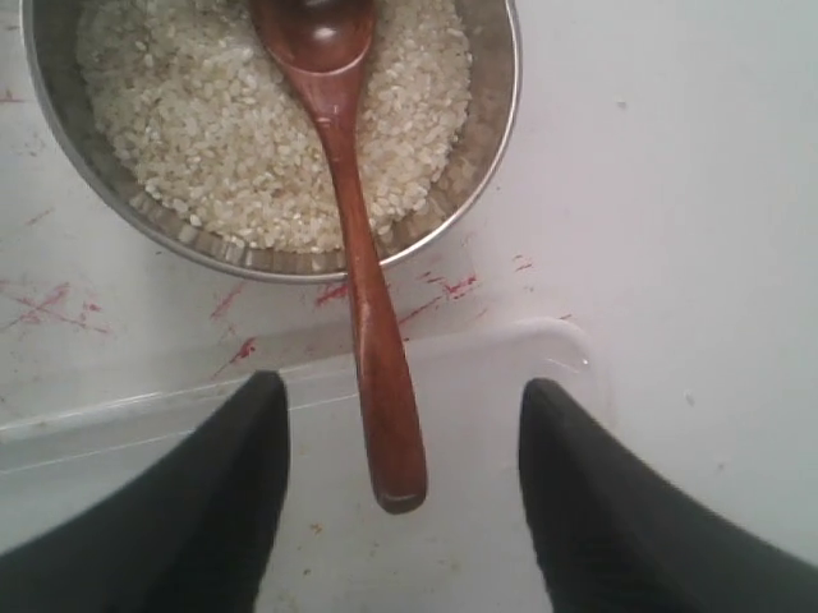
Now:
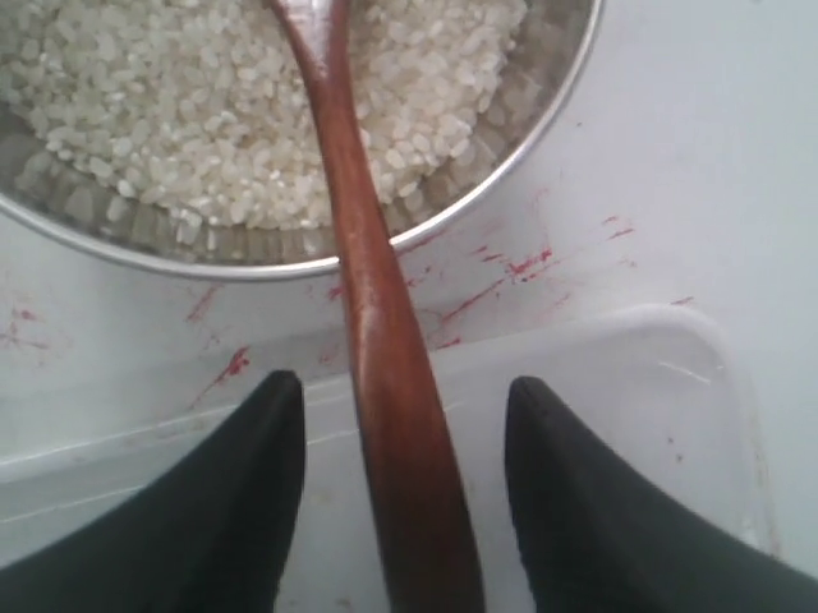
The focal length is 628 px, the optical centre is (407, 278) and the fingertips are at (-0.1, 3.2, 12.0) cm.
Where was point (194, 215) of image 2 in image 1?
[240, 240]
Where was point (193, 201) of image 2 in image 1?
[241, 231]
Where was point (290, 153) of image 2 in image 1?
[308, 203]
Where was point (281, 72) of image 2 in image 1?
[306, 149]
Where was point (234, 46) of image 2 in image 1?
[276, 131]
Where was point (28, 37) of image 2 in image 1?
[139, 116]
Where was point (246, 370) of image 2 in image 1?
[252, 355]
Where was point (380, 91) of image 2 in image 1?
[369, 165]
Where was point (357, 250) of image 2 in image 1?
[359, 268]
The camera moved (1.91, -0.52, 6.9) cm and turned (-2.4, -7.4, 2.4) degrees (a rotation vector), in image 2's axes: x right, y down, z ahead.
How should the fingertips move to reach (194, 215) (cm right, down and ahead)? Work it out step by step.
In image 1: (240, 240)
Lens distortion: small
Corrected for the turn = (240, 240) rotated by (2.4, 7.4, -2.4) degrees = (322, 220)
Shift in x = 322 - 194 = 128 px
Pixels from centre = 322 - 407 = -85 px
Depth = (focal length · move right - pixels from centre · move ahead) / shift = (628 · 1.91 - (-85) · 6.9) / 128 = (1199.48 - (-586.5)) / 128 = 1785.98 / 128 = 14.0 cm
Right of the camera = (x - centre x) · depth / focal length = (194 - 407) · 14.0 / 628 = -4.7 cm
Down from the camera = (y - centre y) · depth / focal length = (215 - 278) · 14.0 / 628 = -1.4 cm
Offset = (right, down, depth) - fingertips = (-4.7, -1.4, 14.0) - (-0.1, 3.2, 12.0) = (-4.6, -4.6, 2.0) cm
Between the fingers? no
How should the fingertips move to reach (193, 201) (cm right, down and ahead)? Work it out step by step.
In image 1: (241, 231)
Lens distortion: small
Corrected for the turn = (241, 231) rotated by (2.4, 7.4, -2.4) degrees = (323, 211)
Shift in x = 323 - 193 = 130 px
Pixels from centre = 323 - 407 = -84 px
Depth = (focal length · move right - pixels from centre · move ahead) / shift = (628 · 1.91 - (-84) · 6.9) / 130 = (1199.48 - (-579.6)) / 130 = 1779.08 / 130 = 13.7 cm
Right of the camera = (x - centre x) · depth / focal length = (193 - 407) · 13.7 / 628 = -4.7 cm
Down from the camera = (y - centre y) · depth / focal length = (201 - 278) · 13.7 / 628 = -1.7 cm
Offset = (right, down, depth) - fingertips = (-4.7, -1.7, 13.7) - (-0.1, 3.2, 12.0) = (-4.6, -4.9, 1.7) cm
Between the fingers? no
